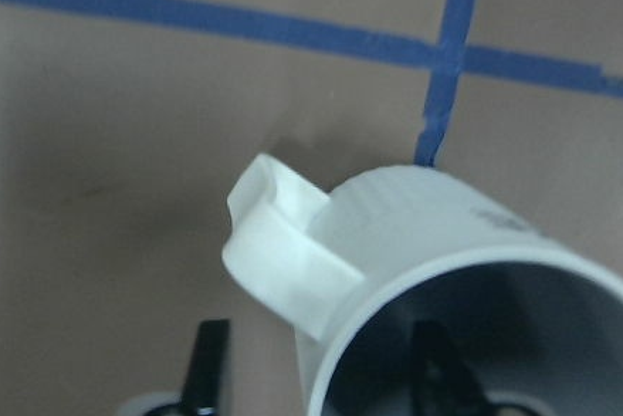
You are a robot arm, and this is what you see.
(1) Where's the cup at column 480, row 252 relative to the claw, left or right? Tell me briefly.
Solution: Right, judging by the image.
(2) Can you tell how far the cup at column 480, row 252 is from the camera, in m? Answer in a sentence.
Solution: That's 0.140 metres.
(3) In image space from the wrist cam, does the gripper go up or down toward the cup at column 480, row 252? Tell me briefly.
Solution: Up, in its own frame.
